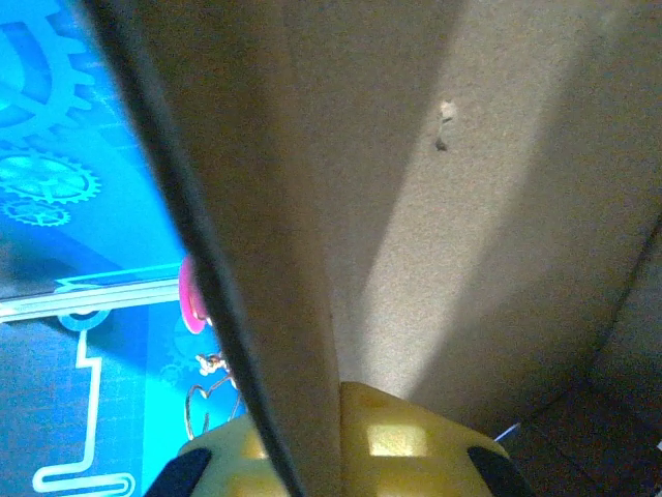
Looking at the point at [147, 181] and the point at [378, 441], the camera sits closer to the point at [378, 441].
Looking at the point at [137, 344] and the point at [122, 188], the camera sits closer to the point at [122, 188].
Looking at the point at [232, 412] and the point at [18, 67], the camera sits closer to the point at [18, 67].
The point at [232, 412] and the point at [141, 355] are 22.7 centimeters apart.
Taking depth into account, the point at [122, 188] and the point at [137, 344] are 43.1 centimeters apart.
